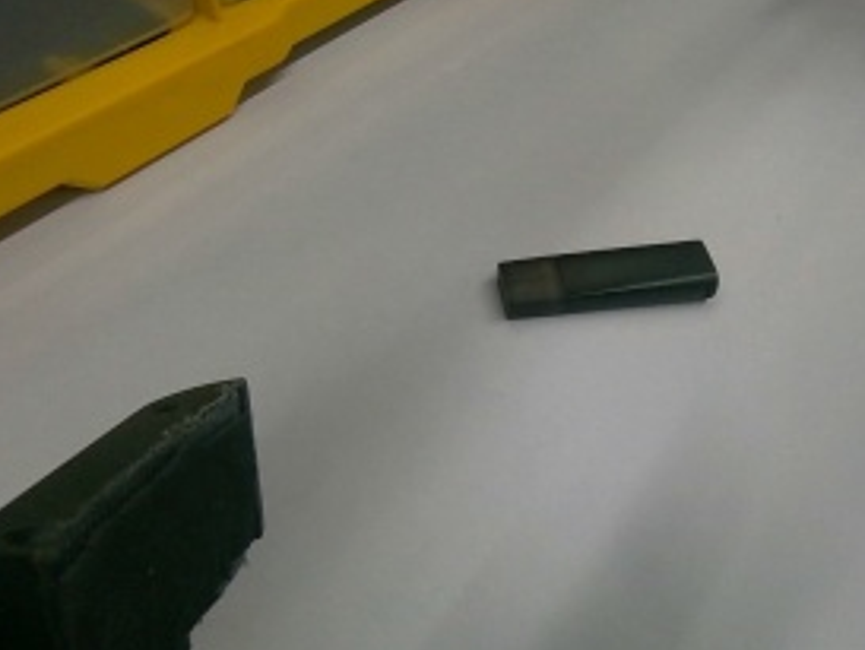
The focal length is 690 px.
| the stick camera distance | 7 inches |
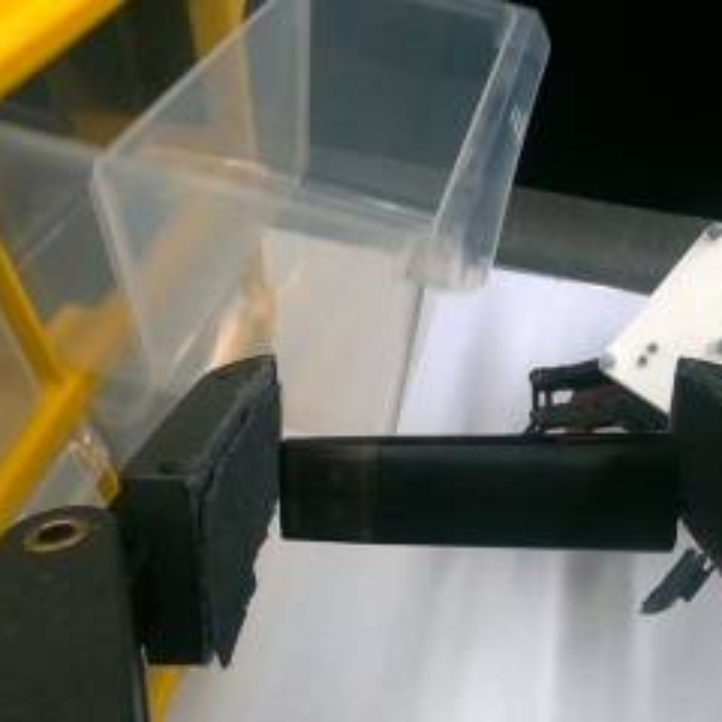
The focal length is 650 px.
| the black bar camera distance | 3 inches |
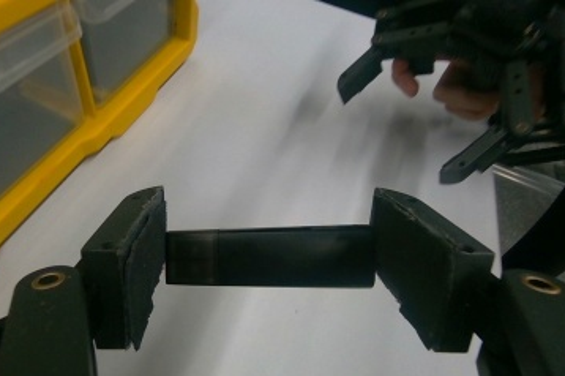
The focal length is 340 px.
| the flat black bar camera distance | 3 inches |
